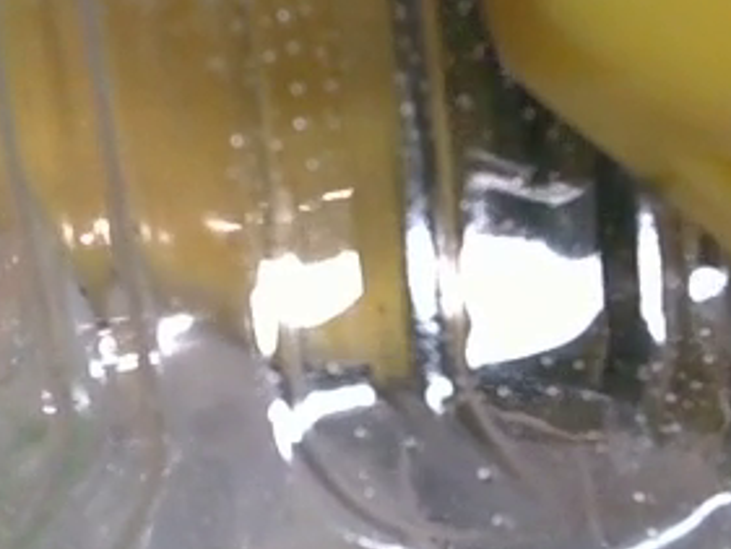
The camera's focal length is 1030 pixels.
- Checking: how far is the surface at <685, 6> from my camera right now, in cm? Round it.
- Approximately 3 centimeters.
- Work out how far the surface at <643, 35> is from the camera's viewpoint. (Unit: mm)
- 35 millimeters.
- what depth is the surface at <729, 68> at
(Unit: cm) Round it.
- Looks like 3 centimeters.
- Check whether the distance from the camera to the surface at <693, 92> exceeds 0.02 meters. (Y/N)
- Y.
